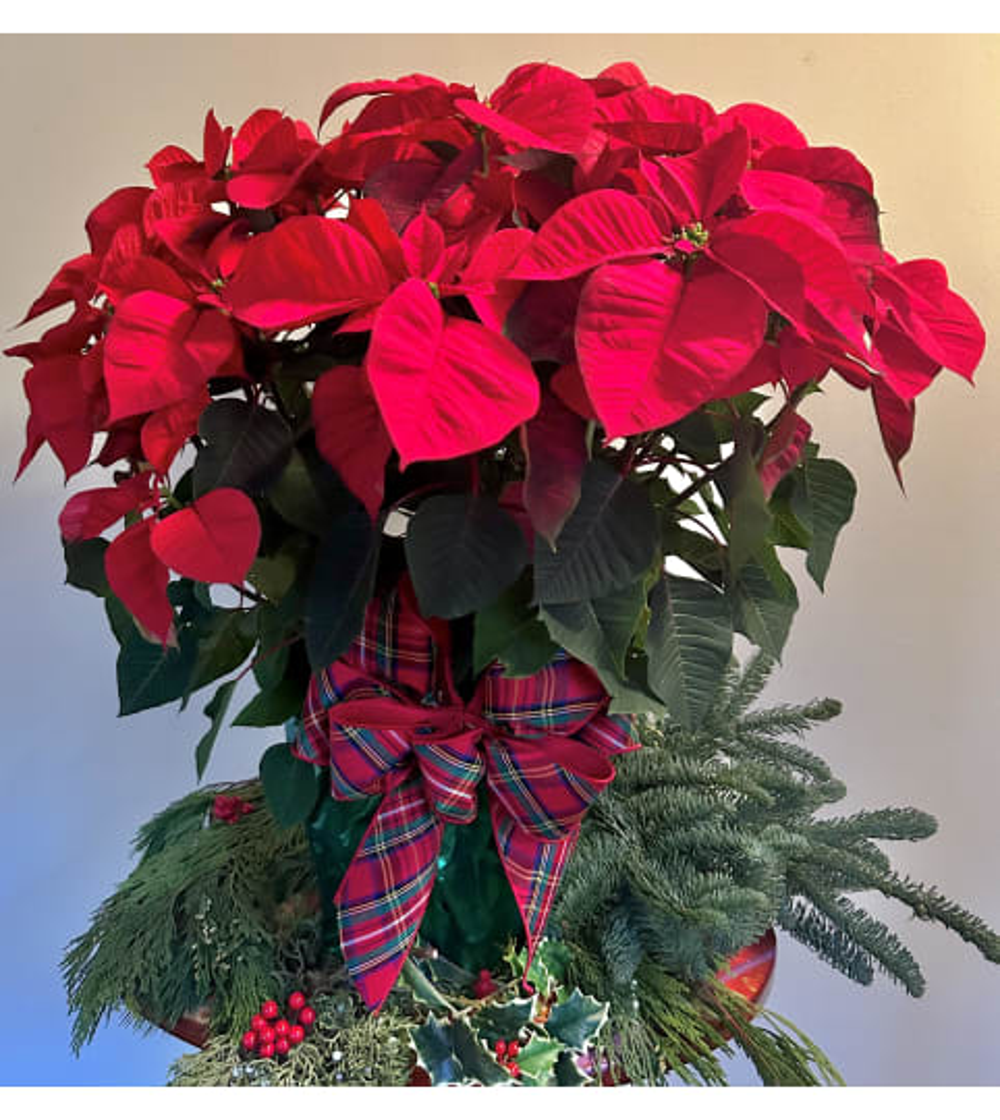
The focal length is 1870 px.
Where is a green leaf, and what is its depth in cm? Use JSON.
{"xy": [341, 585], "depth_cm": 121.2}
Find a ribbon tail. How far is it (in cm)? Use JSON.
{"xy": [389, 890], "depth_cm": 137.6}
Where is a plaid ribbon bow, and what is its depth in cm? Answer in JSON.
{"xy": [442, 774], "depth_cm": 132.6}
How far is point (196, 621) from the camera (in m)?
1.370
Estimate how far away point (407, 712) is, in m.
1.321
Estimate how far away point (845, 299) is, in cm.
107.7
